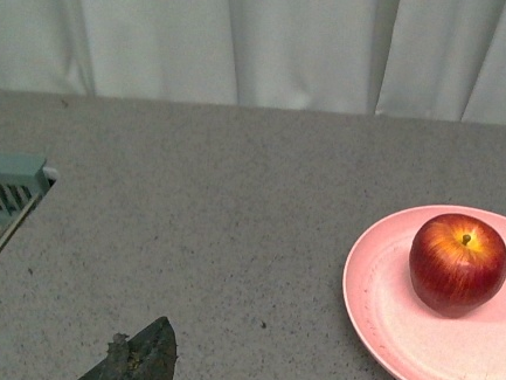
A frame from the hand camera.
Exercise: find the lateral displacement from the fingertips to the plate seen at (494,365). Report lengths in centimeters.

Right: 13.3 centimeters.

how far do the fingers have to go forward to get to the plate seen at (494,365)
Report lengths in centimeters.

About 19.9 centimeters.

